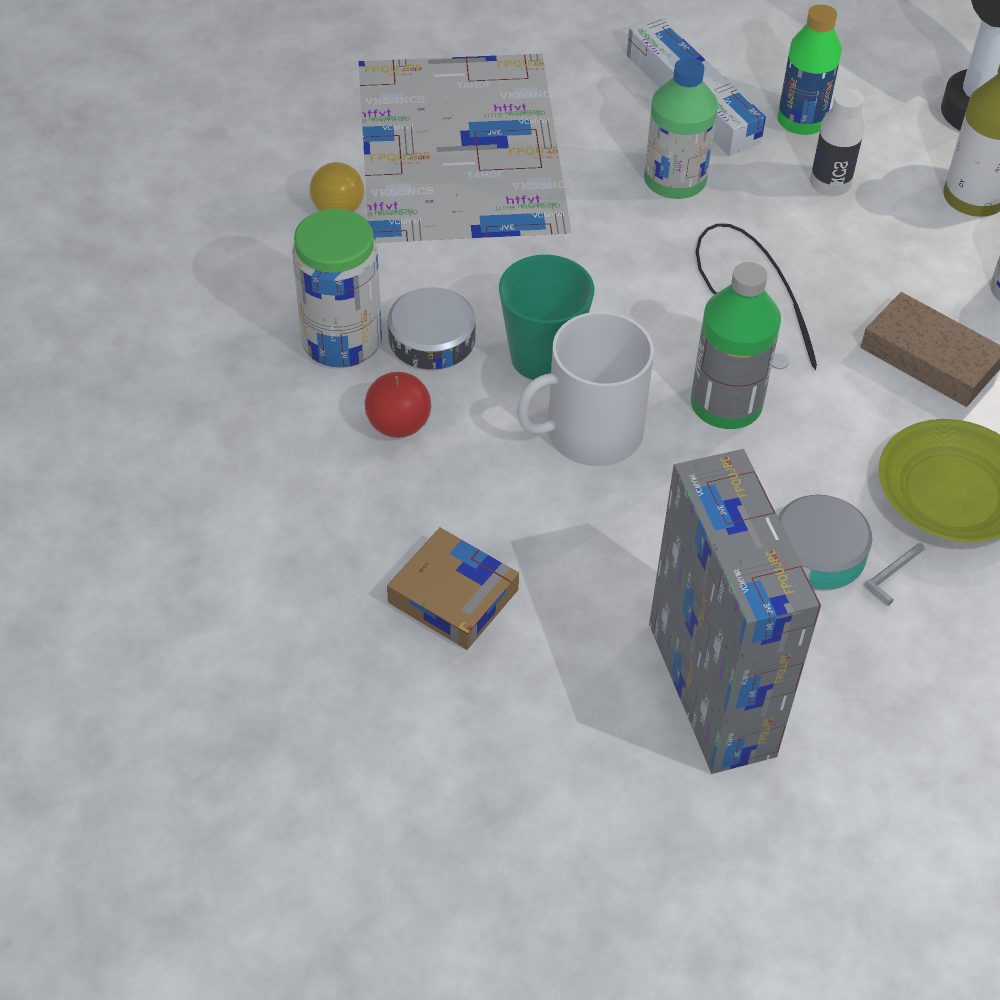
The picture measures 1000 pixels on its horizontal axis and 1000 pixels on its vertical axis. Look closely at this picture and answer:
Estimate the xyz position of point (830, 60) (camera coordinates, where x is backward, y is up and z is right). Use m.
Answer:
(-1.814, 0.463, 0.348)

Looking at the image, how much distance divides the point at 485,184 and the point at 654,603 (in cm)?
58.4

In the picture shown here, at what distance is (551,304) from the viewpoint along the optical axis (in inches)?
65.65

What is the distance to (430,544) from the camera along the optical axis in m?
1.50

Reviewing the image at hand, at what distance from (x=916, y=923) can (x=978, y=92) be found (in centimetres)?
85.8

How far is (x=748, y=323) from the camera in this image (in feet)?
5.01

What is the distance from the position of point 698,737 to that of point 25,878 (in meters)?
0.55

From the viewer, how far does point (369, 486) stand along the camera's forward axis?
5.173 ft

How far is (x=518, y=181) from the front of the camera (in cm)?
183.4

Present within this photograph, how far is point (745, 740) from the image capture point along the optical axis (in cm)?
136.9

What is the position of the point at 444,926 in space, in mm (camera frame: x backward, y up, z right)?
(-1315, -326, -42)

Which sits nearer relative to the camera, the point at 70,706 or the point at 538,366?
the point at 70,706

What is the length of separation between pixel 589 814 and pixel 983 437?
53.8 centimetres

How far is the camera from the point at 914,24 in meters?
2.01

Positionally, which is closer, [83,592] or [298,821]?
[298,821]

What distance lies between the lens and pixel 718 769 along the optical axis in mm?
1396

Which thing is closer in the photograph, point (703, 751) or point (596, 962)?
point (596, 962)
